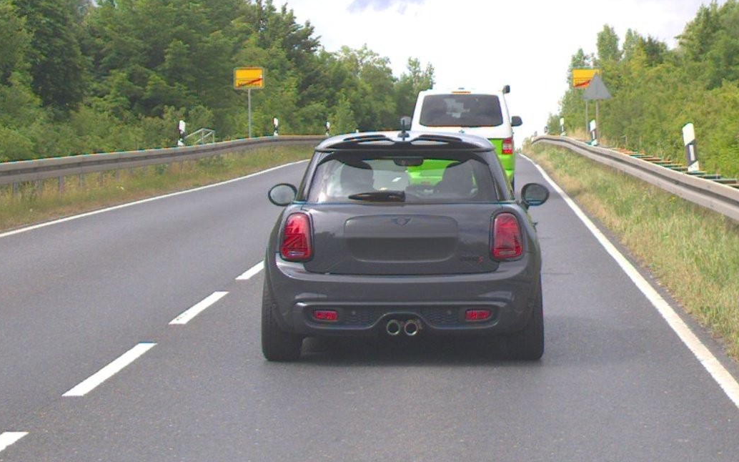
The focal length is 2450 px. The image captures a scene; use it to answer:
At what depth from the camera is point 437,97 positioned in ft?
138

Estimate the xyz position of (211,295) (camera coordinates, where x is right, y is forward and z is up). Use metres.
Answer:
(-1.31, 20.30, -0.53)

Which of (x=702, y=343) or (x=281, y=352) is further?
(x=702, y=343)

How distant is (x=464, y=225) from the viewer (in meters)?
14.3

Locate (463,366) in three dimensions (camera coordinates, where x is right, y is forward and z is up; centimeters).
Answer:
(56, 1470, -81)

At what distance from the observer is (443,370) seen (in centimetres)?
1480

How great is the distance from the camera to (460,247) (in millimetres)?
14460

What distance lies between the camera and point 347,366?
15.0 m

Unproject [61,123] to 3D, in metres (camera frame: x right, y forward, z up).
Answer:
(-6.11, 48.80, 2.13)

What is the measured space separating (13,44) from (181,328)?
112ft

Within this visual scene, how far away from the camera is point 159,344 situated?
16325 mm

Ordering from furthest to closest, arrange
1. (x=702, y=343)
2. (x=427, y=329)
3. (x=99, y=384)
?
1. (x=702, y=343)
2. (x=427, y=329)
3. (x=99, y=384)

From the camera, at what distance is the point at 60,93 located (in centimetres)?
5715

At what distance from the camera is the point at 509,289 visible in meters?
14.2

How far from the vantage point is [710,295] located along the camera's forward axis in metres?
19.7

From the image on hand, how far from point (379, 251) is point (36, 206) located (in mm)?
20440

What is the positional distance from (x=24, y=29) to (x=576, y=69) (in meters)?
31.8

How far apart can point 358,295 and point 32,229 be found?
17109mm

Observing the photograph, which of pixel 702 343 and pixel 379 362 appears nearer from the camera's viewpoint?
pixel 379 362

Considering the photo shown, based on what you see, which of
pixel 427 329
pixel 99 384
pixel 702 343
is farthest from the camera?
pixel 702 343

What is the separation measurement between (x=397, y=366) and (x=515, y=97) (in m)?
27.2

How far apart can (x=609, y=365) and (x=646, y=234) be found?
14.6m
